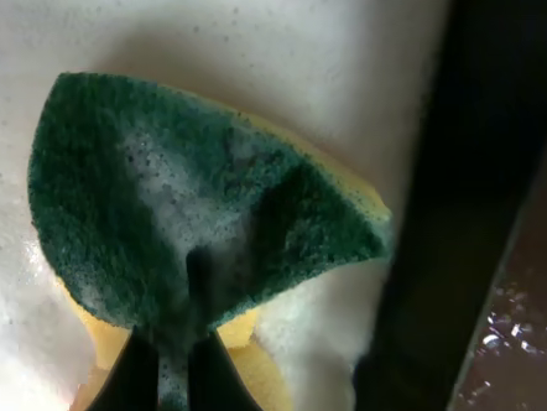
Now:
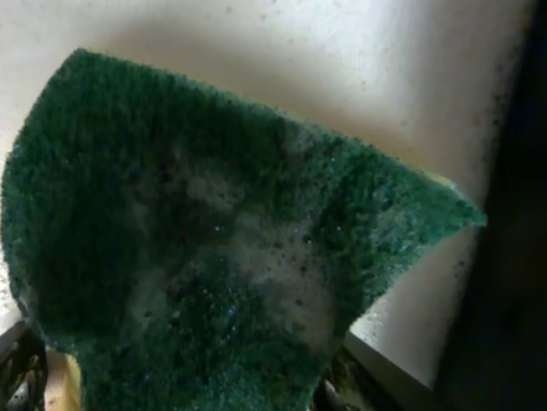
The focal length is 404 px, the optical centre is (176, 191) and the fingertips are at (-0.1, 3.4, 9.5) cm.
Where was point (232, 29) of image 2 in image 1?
[199, 48]
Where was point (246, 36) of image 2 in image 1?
[212, 56]
